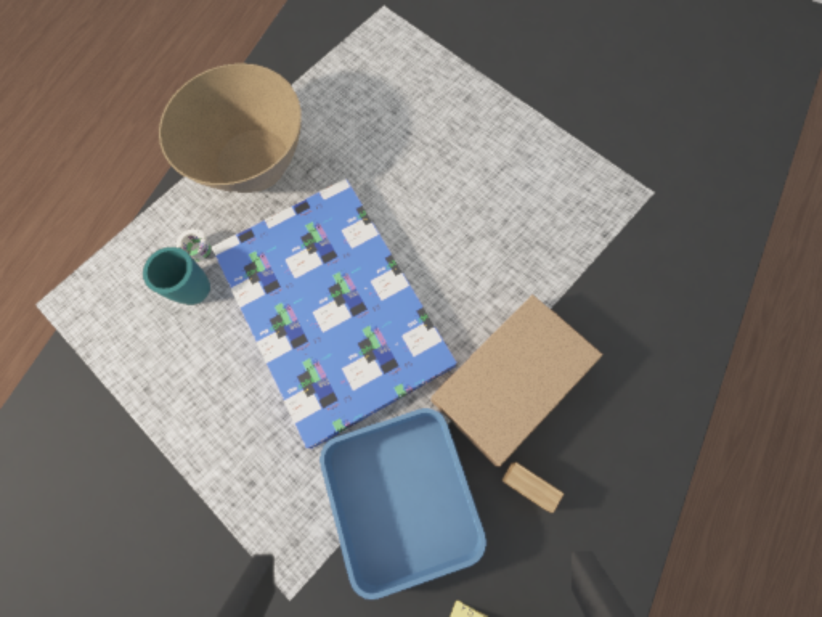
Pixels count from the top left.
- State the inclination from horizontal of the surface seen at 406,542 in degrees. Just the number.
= 0
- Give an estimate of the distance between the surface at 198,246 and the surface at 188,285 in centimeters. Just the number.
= 8.4
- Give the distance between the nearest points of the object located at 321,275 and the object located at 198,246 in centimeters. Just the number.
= 0.8
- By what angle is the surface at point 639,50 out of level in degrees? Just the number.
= 0
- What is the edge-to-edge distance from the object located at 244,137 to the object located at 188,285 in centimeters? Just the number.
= 7.1
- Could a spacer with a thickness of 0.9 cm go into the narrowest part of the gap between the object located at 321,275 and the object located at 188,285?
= yes
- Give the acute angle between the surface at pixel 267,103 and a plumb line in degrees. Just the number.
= 27
